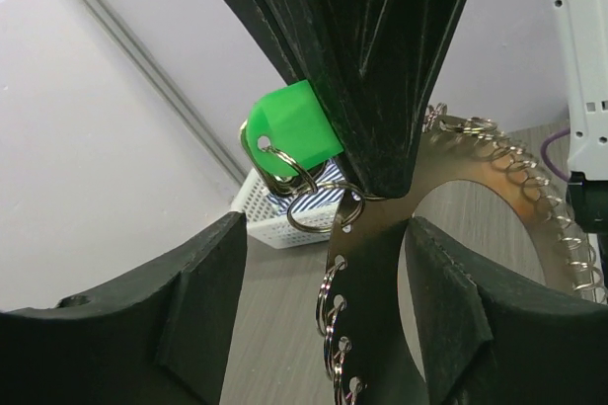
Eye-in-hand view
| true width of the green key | 21mm |
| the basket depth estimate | 693mm |
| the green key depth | 109mm |
